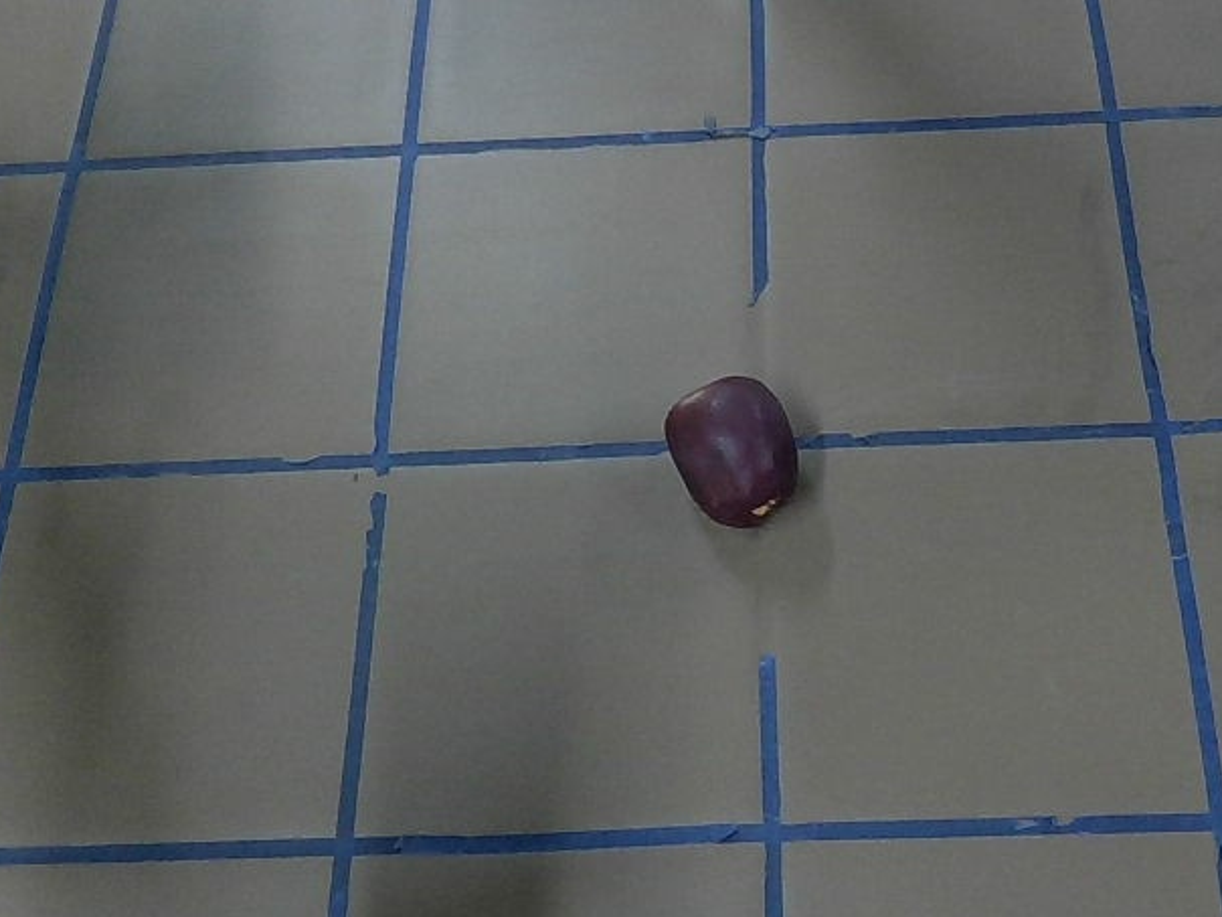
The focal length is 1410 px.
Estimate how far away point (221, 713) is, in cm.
83.2
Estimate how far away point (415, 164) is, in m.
0.988
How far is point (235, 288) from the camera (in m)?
0.954
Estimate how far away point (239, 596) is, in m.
0.863
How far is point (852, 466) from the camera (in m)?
0.873
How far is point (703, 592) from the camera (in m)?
0.847
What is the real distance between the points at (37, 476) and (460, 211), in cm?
32.2
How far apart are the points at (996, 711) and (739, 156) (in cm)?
42.0
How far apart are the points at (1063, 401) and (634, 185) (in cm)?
32.5
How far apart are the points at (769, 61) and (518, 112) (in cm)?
18.1
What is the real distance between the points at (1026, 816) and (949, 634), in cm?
11.2
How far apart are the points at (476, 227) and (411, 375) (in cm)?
11.7
